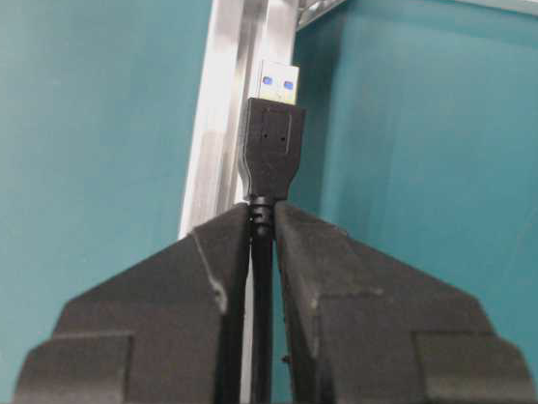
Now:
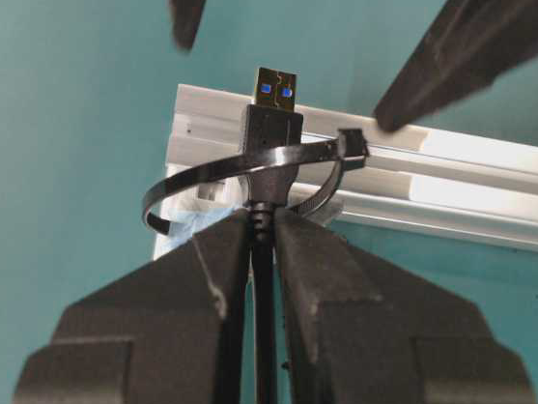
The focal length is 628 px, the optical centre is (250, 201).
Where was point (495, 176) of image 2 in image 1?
out of view
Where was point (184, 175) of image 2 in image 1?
out of view
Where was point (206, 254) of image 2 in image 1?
on the gripper
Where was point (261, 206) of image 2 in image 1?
moved
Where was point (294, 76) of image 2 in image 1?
moved
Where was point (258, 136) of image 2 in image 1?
moved
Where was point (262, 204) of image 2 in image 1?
moved
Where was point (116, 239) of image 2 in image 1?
out of view
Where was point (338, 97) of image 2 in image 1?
out of view
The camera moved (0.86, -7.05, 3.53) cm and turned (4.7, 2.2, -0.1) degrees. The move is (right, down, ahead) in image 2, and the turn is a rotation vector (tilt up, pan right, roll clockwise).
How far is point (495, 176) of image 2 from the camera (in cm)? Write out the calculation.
In image 1: out of view, so can't triangulate
Depth by eye: about 20.3 cm
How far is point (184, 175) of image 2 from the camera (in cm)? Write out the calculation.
In image 1: out of view, so can't triangulate
Depth by eye: about 14.2 cm
